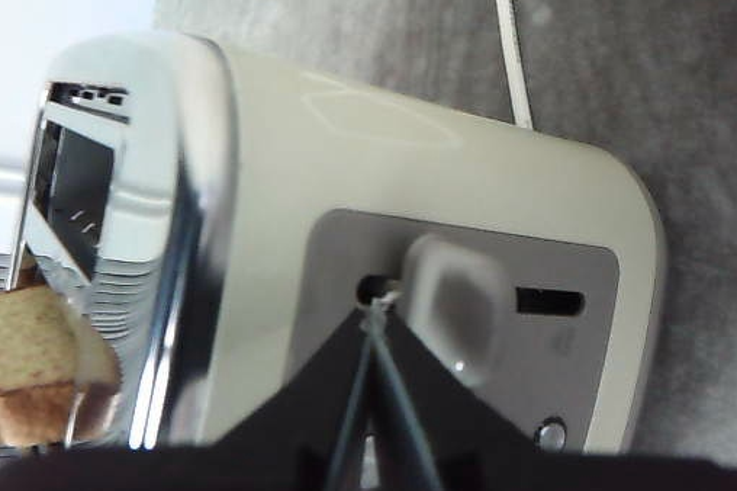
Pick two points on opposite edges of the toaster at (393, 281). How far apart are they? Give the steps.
Physical span ≈ 25.9 cm
Endpoints: (22, 217), (656, 327)
Apparent span = √((656 - 22)² + (327 - 217)²) = 643 px
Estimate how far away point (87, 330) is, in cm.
18.1
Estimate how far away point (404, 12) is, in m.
0.397
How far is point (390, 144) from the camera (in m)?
0.159
